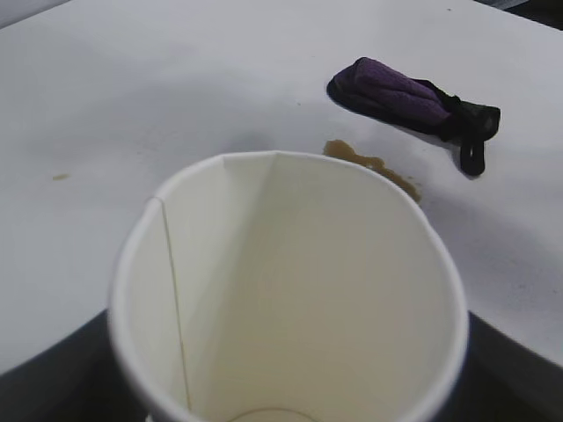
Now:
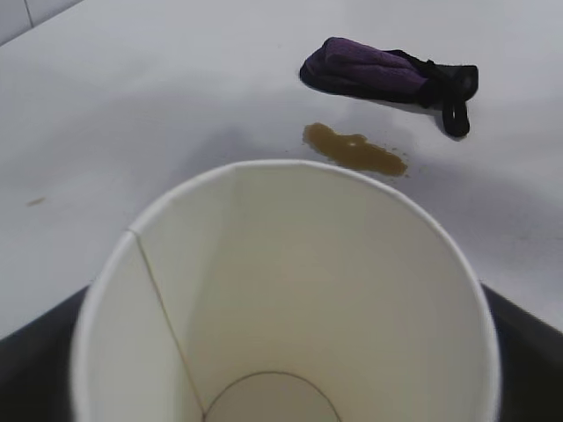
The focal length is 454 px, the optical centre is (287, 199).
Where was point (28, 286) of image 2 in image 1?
[43, 259]
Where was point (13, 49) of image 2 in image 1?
[52, 19]
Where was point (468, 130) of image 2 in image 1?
[483, 170]
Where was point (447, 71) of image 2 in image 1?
[471, 109]
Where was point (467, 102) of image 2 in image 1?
[485, 143]
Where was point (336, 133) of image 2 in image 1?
[356, 153]
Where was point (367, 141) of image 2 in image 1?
[384, 166]
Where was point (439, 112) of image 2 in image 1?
[457, 148]
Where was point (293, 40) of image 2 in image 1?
[325, 52]
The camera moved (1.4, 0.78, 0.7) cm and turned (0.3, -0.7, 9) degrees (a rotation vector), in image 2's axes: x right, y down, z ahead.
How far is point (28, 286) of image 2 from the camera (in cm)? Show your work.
In image 1: (43, 259)
Lens distortion: small
With the camera's turn undone = (43, 259) rotated by (-0.3, 0.7, -9) degrees = (62, 298)
Disparity in x = 62 - 28 = 34 px
Pixels from centre = 62 - 287 = -225 px
Depth = (focal length · move right - pixels from centre · move ahead) / disparity = (454 · 1.4 - (-225) · 0.7) / 34 = (635.6 - (-157.5)) / 34 = 793.1 / 34 = 23.3 cm
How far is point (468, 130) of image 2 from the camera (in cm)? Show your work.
In image 1: (483, 170)
Lens distortion: small
With the camera's turn undone = (483, 170) rotated by (-0.3, 0.7, -9) degrees = (483, 141)
Disparity in x = 483 - 468 = 15 px
Pixels from centre = 483 - 287 = 196 px
Depth = (focal length · move right - pixels from centre · move ahead) / disparity = (454 · 1.4 - 196 · 0.7) / 15 = (635.6 - 137.2) / 15 = 498.4 / 15 = 33.2 cm
